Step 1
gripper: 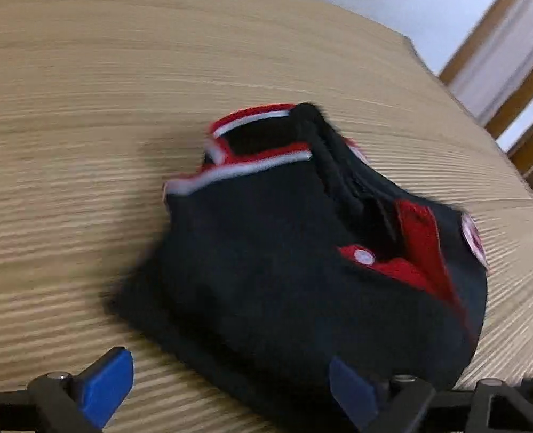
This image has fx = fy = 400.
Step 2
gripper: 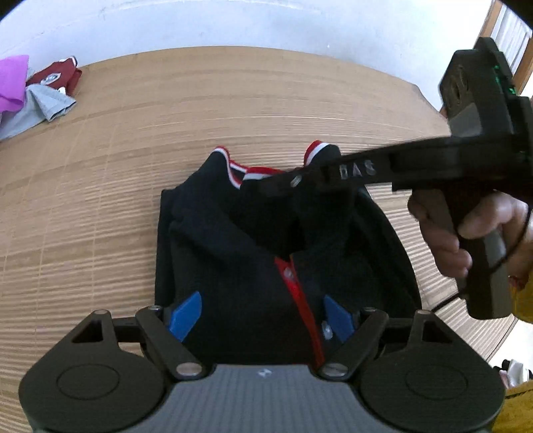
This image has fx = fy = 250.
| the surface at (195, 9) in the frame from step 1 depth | 0.538 m |
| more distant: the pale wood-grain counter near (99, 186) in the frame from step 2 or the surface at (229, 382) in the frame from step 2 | the pale wood-grain counter near (99, 186) in the frame from step 2 |
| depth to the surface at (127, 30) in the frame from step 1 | 0.425 m |
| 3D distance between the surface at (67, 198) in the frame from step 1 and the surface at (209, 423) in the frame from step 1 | 0.175 m |
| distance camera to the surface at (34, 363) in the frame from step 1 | 0.177 m |
